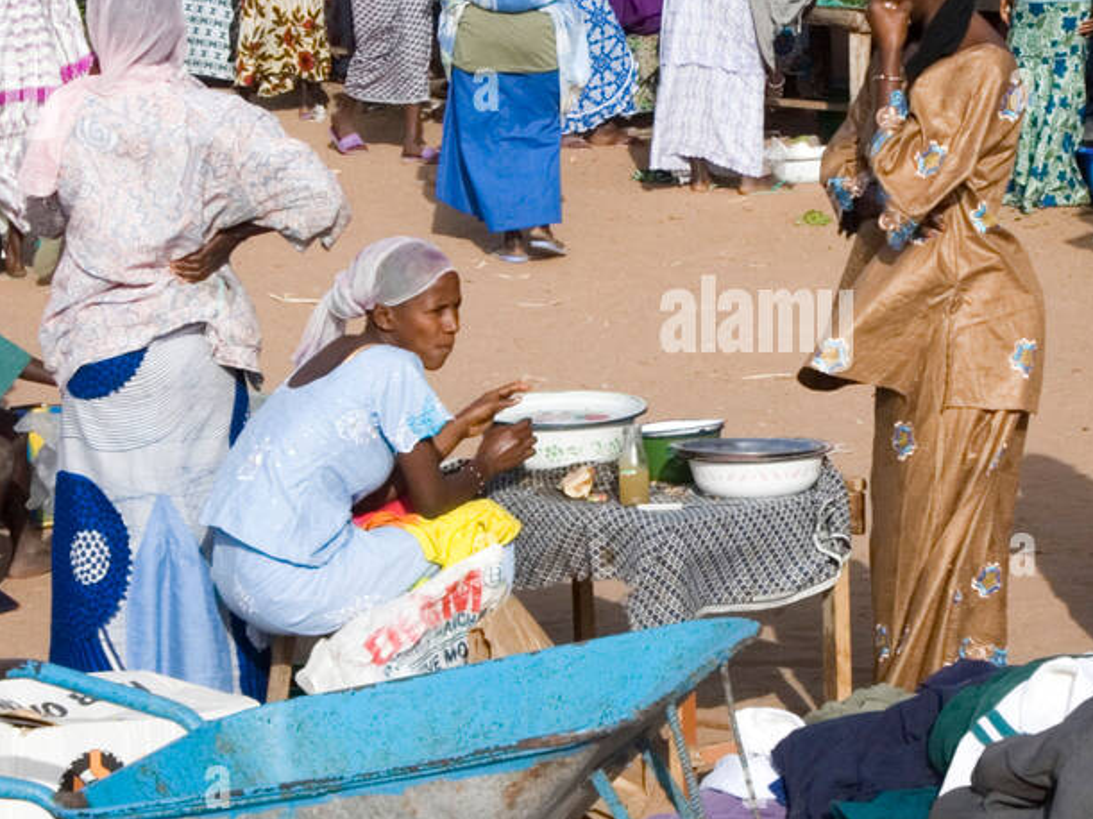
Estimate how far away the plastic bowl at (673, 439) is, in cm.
638.3
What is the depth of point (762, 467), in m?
6.129
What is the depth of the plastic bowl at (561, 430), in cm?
614.5
